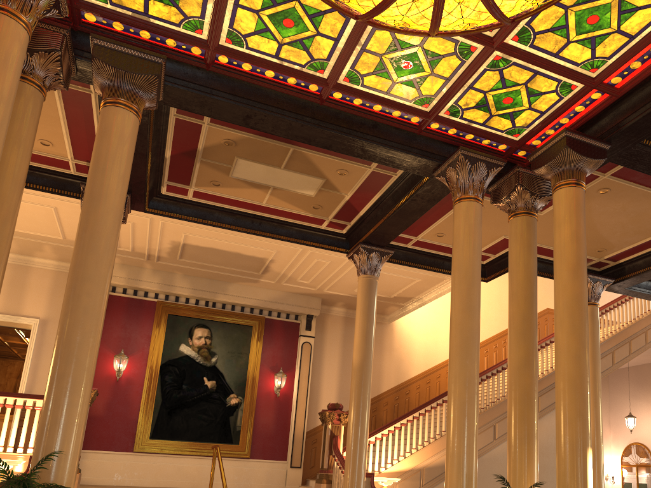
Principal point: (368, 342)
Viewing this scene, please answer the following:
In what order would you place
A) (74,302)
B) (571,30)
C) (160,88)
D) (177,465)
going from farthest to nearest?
1. (177,465)
2. (160,88)
3. (571,30)
4. (74,302)

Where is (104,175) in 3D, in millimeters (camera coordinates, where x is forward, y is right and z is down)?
(5049, -2438, -1530)

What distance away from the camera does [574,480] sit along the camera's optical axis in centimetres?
549

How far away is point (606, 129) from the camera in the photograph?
6.24 m

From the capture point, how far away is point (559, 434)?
569cm

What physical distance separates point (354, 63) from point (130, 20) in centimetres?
217

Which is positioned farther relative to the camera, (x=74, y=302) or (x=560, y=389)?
(x=560, y=389)

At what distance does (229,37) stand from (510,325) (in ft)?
14.4

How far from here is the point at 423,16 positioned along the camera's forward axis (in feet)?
15.0

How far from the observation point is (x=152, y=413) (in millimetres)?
12326

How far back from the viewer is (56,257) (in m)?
12.1

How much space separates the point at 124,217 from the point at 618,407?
15.4m

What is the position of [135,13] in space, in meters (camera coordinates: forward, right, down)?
(5.19, -2.24, -3.10)

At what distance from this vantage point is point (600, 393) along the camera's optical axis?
1003cm

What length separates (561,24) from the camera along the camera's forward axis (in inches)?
200

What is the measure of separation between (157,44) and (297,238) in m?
4.31

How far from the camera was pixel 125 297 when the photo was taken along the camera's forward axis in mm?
12599

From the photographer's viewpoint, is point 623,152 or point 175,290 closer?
point 623,152

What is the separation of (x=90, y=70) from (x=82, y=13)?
52cm

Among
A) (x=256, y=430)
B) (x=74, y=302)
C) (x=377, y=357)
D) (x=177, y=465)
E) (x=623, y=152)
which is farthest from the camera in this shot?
(x=377, y=357)

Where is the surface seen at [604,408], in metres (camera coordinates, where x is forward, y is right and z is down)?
(17.82, 7.62, 2.14)

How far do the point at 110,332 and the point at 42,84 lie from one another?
8.06 m

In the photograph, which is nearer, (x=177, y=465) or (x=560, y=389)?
(x=560, y=389)
